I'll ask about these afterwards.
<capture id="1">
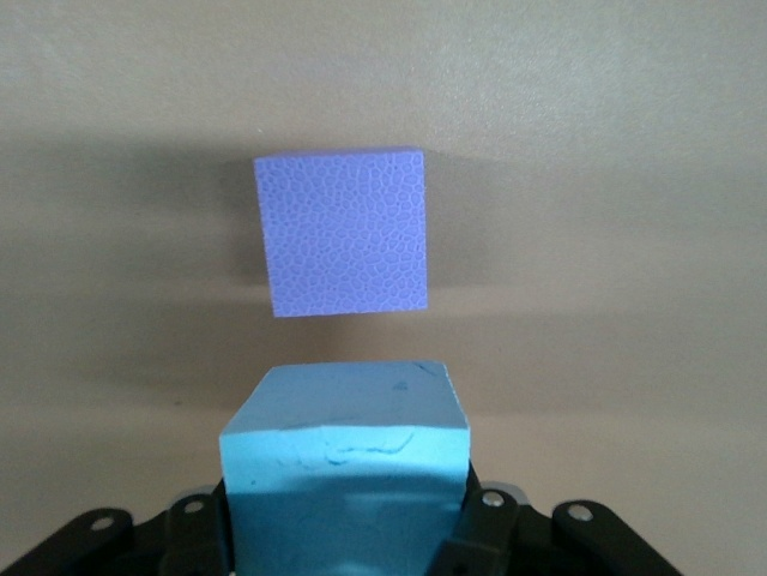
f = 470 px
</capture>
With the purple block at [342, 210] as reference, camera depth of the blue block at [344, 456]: closer.
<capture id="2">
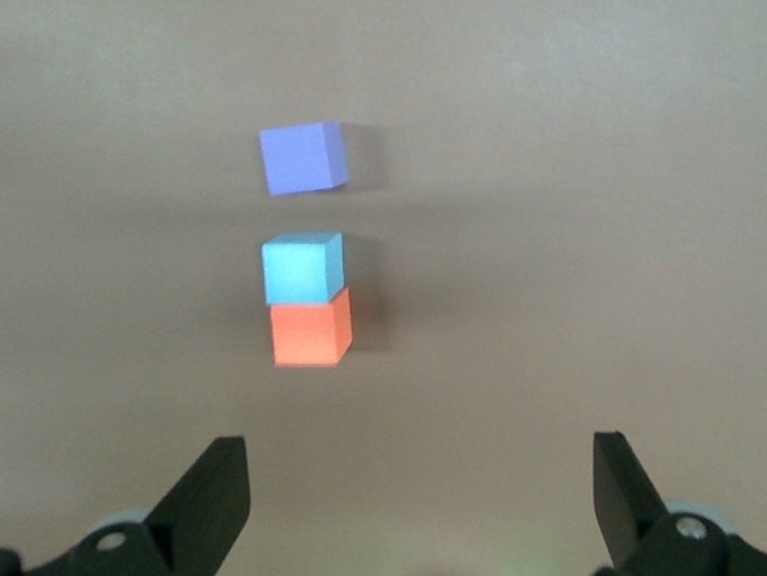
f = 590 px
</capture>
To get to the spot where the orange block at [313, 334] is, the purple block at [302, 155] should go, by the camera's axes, 0.1 cm to the right, 16.9 cm down and 3.4 cm forward.
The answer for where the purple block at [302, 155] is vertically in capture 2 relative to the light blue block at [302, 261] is up.
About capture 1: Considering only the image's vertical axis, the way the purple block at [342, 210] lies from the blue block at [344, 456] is up.
